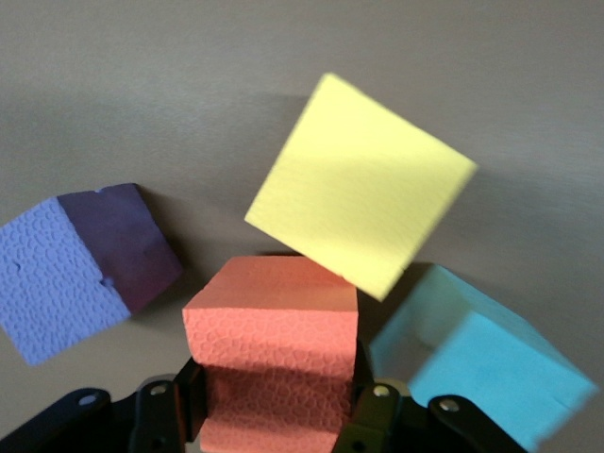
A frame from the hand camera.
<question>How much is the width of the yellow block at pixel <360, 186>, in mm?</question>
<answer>~60 millimeters</answer>
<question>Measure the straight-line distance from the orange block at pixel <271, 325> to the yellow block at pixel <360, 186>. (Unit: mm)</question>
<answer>~57 millimeters</answer>
